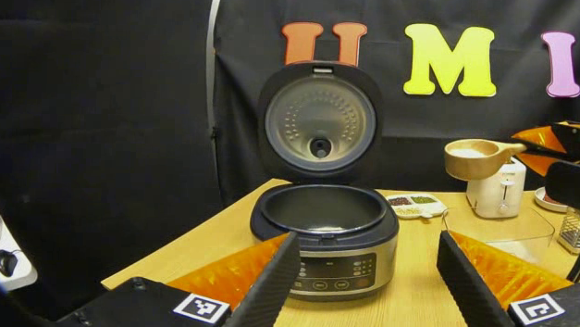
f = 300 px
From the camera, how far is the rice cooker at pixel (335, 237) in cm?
38.8 cm, roughly.

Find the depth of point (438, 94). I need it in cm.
About 94.0 cm from the camera.

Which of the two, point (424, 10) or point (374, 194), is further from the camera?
Point (424, 10) is the farther one.

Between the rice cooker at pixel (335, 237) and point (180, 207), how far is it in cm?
90.9 cm or so.

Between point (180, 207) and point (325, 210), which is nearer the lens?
Point (325, 210) is the nearer one.

